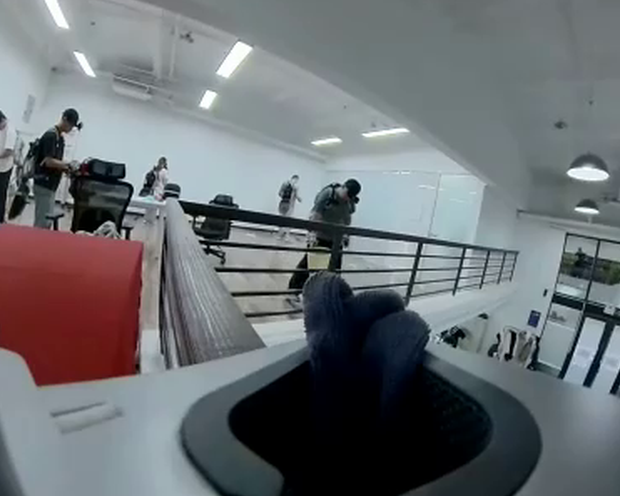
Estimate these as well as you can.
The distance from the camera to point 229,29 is 120cm.
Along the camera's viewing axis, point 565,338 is 405cm out.
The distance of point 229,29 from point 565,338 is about 805cm.
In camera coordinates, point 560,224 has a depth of 412cm.
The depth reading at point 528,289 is 478cm.
